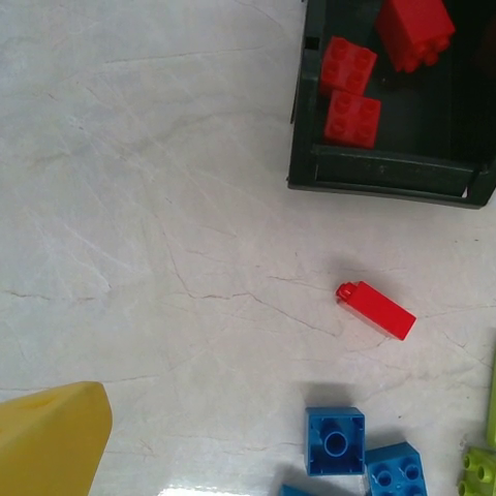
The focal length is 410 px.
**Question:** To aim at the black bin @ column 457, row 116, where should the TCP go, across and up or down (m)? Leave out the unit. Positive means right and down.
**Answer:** [0.100, -0.034]

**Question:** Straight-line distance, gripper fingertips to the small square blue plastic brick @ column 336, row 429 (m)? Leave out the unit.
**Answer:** 0.148

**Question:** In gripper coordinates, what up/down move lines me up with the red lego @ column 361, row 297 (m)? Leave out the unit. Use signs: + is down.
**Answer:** 0.051

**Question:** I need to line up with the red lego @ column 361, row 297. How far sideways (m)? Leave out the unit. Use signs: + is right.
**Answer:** 0.029

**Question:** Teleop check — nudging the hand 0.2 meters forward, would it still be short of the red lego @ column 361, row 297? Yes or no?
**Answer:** no

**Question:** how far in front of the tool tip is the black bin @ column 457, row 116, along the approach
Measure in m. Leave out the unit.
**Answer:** 0.215

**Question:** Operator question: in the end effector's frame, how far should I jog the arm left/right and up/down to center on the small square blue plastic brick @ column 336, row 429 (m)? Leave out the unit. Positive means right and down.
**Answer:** [0.015, 0.116]

